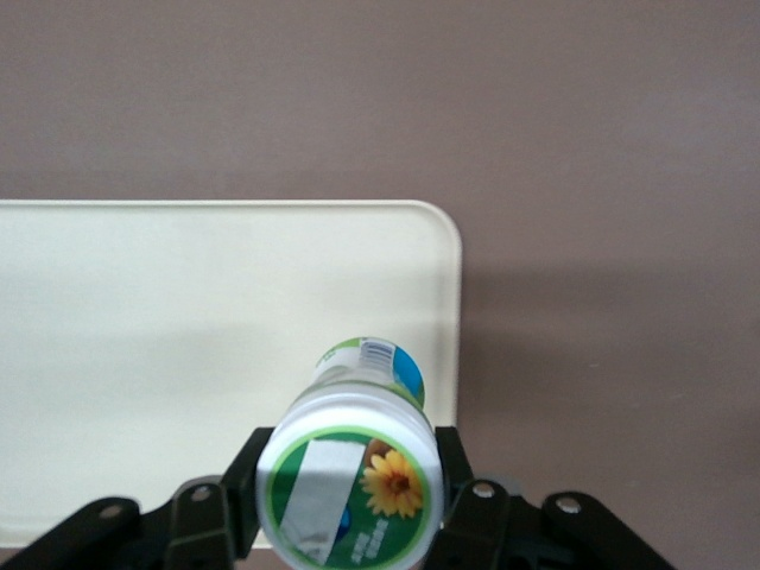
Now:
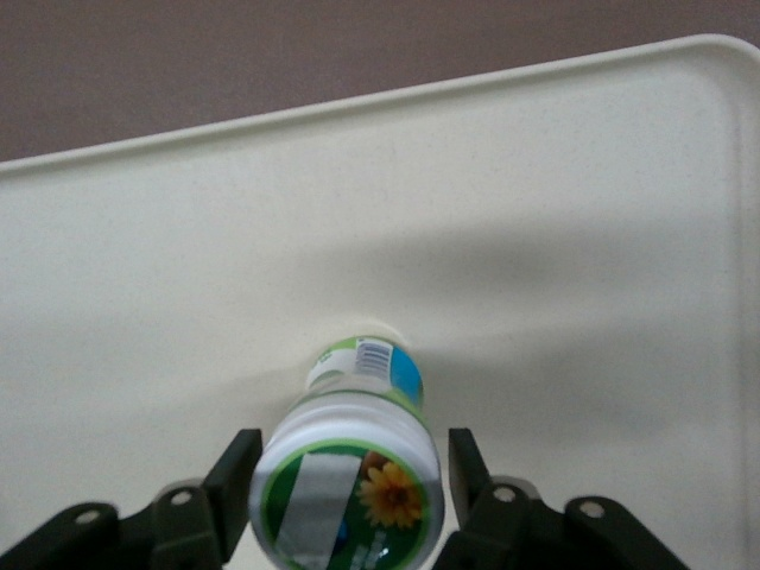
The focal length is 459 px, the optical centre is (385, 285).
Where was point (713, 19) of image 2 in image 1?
[433, 187]
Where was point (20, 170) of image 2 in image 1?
[25, 202]
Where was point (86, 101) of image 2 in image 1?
[72, 169]
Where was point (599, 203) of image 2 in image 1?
[362, 277]
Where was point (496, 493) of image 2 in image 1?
on the gripper
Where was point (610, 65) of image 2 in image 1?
[373, 203]
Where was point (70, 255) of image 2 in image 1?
[47, 256]
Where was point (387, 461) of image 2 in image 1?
moved
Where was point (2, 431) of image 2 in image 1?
out of view
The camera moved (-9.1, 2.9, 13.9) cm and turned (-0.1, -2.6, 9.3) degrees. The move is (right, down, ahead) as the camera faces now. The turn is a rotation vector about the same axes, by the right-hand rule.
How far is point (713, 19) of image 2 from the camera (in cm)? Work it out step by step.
In image 1: (433, 187)
Lens distortion: small
Without the rotation = (433, 187) rotated by (0.1, 2.6, -9.3) degrees = (437, 177)
Parallax in x = 437 - 713 = -276 px
Pixels from centre = 437 - 385 = 52 px
Depth = (focal length * move right - pixels from centre * move ahead) / parallax = (459 * (-9.1) - 52 * 13.9) / (-276) = (-4176.9 - 722.8) / (-276) = -4899.7 / (-276) = 17.8 cm
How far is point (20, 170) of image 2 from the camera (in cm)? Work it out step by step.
In image 1: (25, 202)
Lens distortion: small
Without the rotation = (25, 202) rotated by (0.1, 2.6, -9.3) degrees = (49, 260)
Parallax in y = 260 - 170 = 90 px
Pixels from centre = 260 - 285 = -25 px
Depth = (focal length * move down - pixels from centre * move ahead) / parallax = (459 * 2.9 - (-25) * 13.9) / 90 = (1331.1 - (-347.5)) / 90 = 1678.6 / 90 = 18.7 cm
